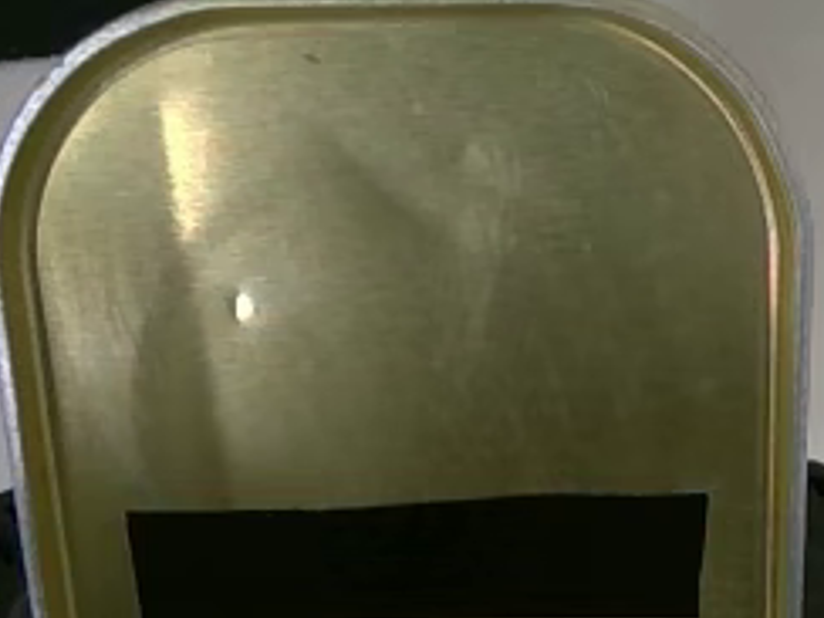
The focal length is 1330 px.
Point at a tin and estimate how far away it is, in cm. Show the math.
Position in the image: (396, 298)
Endpoints: (38, 607), (795, 607)
Span in pixels = 795 − 38 = 757 px
Actual span ≈ 5.3 cm
Distance = focal length × actual span / span in pixels = 1330 × 5.3 / 757 = 9.3 cm
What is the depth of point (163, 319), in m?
0.090
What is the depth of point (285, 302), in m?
0.090
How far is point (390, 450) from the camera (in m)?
0.092
